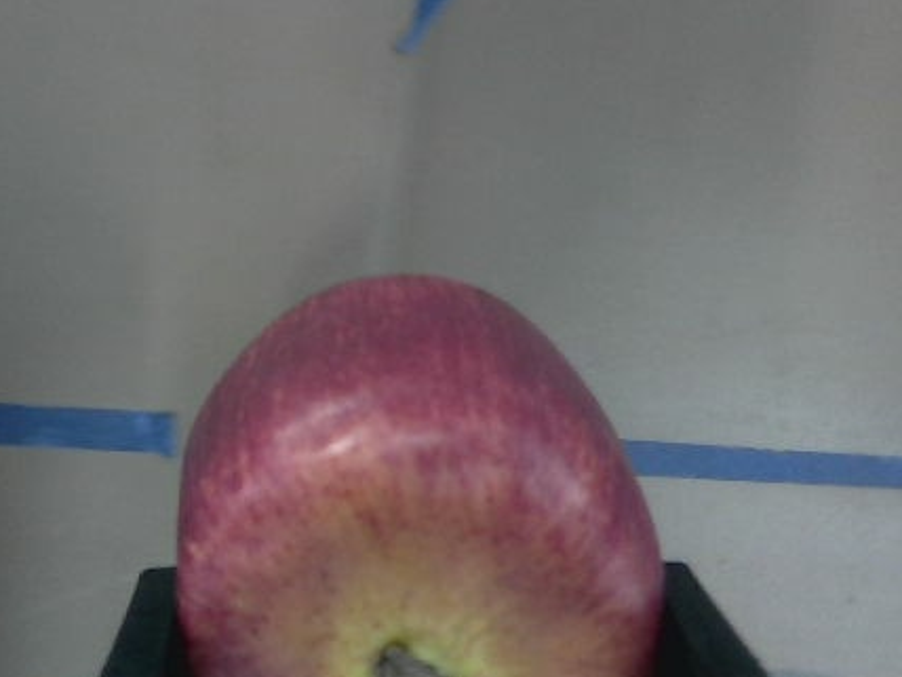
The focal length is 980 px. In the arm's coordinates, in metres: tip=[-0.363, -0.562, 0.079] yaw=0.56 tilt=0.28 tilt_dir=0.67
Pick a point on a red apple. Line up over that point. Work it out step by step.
Red apple: pixel (420, 557)
Where the gripper would land: (410, 607)
Error right in the image ≈ -0.007 m
Error up in the image ≈ 0.020 m
Image right, in the arm's axes = (cos(yaw), sin(yaw)) = (cos(0.56), sin(0.56)) = (0.847, 0.531)
Image up, in the arm's axes = (-sin(yaw), cos(yaw)) = (-0.531, 0.847)
Move = error right · image right + error up · image up = -0.007 · (0.847, 0.531) + 0.020 · (-0.531, 0.847) = (-0.017, 0.013) m
Target = tip + move = (-0.363, -0.562) + (-0.017, 0.013) = (-0.380, -0.549) m
Distance to move = √((-0.017)² + 0.013²) = 0.021 m
Lined up already (within 0.02 m)? 0.021 ≥ 0.02, so no
